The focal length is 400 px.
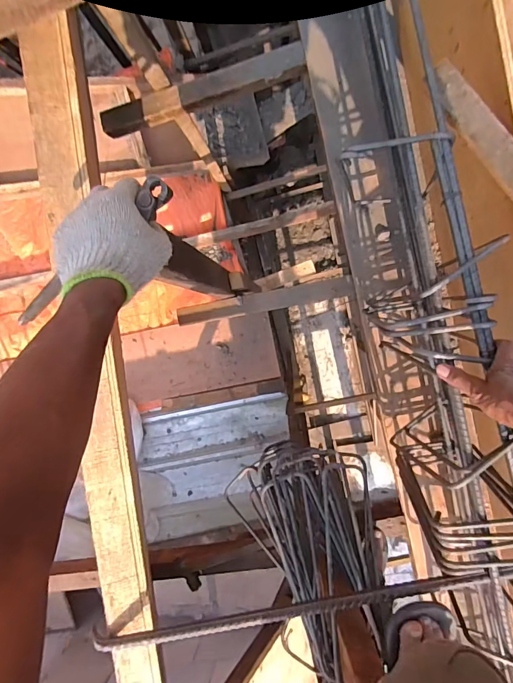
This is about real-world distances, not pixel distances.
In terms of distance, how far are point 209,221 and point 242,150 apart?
1.263ft

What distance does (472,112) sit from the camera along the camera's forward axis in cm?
53.4

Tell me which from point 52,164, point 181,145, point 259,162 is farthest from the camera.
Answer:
point 259,162

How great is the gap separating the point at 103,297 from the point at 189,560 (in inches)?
36.56

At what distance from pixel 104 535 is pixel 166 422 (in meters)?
1.526

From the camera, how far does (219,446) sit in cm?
214.6

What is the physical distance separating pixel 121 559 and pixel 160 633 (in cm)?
12.7

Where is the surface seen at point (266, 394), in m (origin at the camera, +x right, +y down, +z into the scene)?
(0.051, 0.271, 2.044)

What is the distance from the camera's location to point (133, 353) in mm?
2074

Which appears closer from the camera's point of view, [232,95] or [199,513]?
[232,95]

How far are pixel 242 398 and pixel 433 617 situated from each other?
4.835ft

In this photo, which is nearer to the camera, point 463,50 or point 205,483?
point 463,50

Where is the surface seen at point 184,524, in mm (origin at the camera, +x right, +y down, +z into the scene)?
(-402, 1018, 2230)

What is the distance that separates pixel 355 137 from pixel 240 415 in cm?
150.0

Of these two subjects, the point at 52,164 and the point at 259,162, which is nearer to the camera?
the point at 52,164

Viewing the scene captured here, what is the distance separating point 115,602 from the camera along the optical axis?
0.646 meters

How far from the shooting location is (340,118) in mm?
915

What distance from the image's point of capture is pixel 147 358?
79.68 inches

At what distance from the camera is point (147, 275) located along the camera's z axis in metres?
0.391

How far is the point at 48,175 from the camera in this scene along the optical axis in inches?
23.23

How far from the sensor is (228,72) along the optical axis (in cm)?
92.7

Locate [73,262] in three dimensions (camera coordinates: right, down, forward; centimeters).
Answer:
(-17.0, -7.3, 37.2)

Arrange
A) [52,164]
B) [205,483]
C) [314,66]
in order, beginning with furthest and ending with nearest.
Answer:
1. [205,483]
2. [314,66]
3. [52,164]
